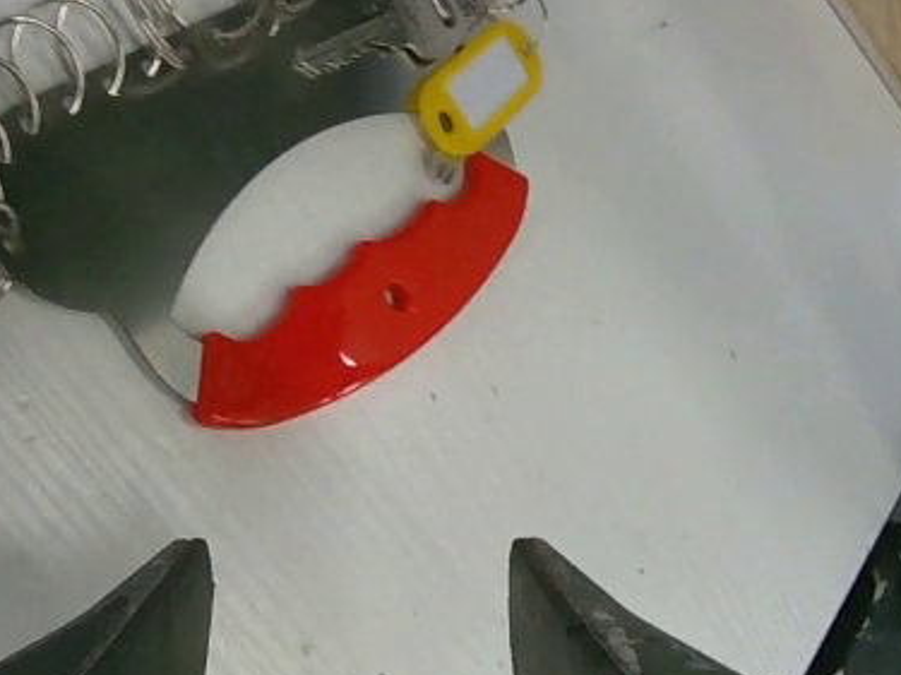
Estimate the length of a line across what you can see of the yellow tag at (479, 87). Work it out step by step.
Physical size ≈ 2.2 cm
Endpoints: (450, 59), (510, 118)
Size in pixels = sqrt((510 - 450)^2 + (118 - 59)^2) = 84 px
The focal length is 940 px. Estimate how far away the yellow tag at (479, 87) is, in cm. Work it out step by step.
Distance = focal length * physical size / size in pixels = 940 * 2.2 / 84 = 24.6 cm
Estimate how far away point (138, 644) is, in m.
0.10
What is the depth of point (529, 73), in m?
0.26
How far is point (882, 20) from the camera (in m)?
0.36
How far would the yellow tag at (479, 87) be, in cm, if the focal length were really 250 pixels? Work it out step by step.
Distance = focal length * physical size / size in pixels = 250 * 2.2 / 84 = 6.5 cm
